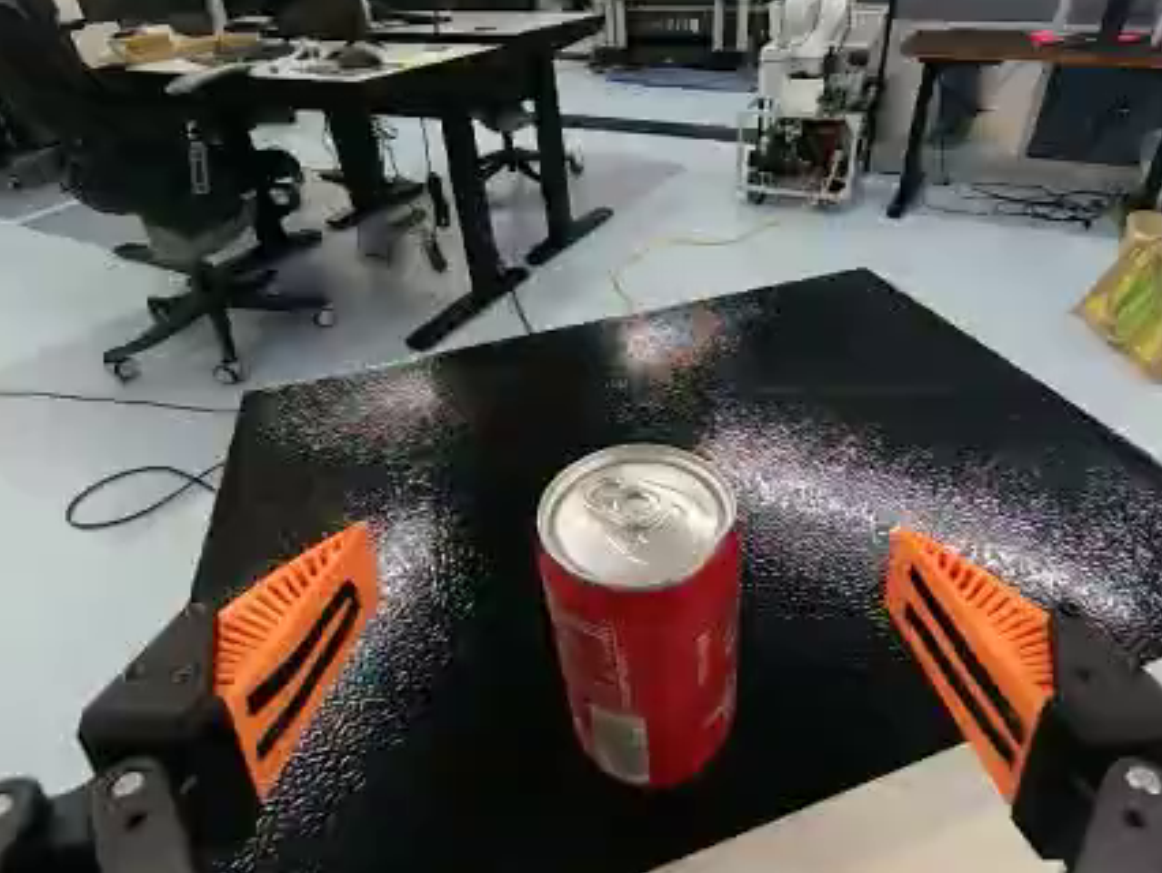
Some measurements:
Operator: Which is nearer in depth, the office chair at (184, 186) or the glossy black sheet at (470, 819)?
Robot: The glossy black sheet is nearer.
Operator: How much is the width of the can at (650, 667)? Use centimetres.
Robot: Roughly 5.3 centimetres.
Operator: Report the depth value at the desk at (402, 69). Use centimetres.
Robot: It's roughly 165.3 centimetres from the lens.
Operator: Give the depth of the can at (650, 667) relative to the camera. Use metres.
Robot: I'd estimate 0.175 metres.
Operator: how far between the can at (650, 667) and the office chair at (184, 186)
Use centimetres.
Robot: It's about 194.9 centimetres.
